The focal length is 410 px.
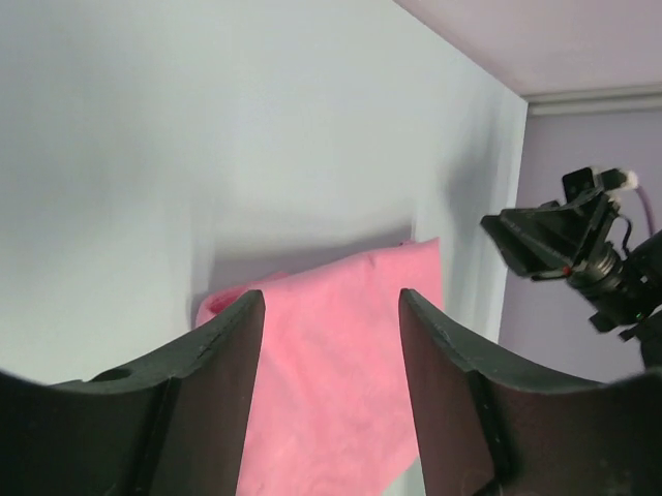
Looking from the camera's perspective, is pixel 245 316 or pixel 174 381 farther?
pixel 245 316

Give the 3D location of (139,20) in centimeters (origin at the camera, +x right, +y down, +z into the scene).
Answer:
(-8.2, -9.8, 16.9)

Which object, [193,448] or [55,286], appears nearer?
[193,448]

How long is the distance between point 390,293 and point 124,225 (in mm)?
214

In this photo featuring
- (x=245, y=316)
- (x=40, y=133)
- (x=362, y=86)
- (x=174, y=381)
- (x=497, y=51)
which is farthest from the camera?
(x=497, y=51)

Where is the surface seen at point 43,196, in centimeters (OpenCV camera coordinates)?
(-11.1, -2.1, 15.3)

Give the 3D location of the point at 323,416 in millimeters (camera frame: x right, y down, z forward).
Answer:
(-8, 122, 296)

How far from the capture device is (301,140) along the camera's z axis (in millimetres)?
253

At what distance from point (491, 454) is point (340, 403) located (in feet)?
0.869

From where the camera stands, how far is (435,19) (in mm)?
343

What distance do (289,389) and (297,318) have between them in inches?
1.89

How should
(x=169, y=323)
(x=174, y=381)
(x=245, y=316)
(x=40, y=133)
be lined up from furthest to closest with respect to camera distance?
(x=169, y=323) > (x=40, y=133) > (x=245, y=316) > (x=174, y=381)

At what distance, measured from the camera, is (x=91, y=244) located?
6.61 inches

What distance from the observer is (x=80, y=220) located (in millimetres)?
164

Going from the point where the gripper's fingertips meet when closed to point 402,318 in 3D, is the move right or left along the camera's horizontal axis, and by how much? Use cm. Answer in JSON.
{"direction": "right", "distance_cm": 2.6}

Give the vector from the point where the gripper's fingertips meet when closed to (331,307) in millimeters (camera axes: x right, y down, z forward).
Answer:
(0, 21, 131)

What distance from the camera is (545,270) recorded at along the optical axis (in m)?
0.404

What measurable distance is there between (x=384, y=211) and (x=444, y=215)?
0.400ft

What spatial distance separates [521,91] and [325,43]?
429 millimetres

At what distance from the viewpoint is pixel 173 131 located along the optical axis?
18.8cm

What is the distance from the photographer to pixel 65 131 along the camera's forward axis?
0.507 ft

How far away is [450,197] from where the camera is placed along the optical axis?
44.2cm

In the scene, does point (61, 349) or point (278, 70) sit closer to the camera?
point (61, 349)

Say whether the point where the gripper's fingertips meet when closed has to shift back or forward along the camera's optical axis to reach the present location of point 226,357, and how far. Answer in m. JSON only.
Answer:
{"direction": "back", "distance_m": 0.053}

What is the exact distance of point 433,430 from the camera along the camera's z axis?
10.0 cm

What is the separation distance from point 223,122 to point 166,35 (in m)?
0.046

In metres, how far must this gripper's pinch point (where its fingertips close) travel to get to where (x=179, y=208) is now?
0.096
